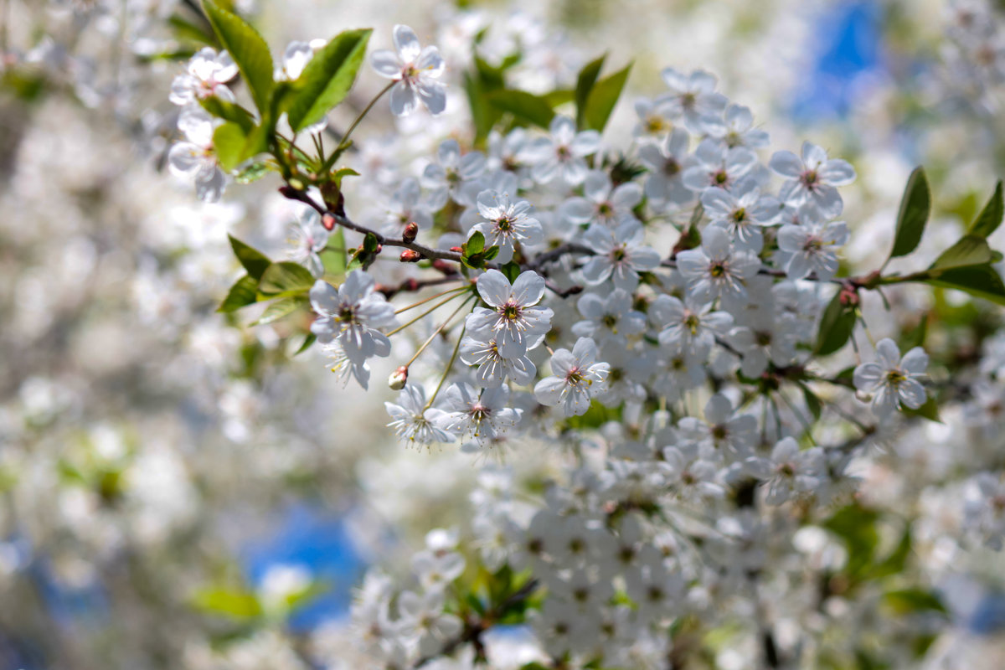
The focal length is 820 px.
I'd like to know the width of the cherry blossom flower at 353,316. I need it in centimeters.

2.9 centimetres

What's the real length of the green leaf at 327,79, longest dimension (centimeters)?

3.6 centimetres

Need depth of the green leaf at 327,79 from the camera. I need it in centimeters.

24.2 centimetres

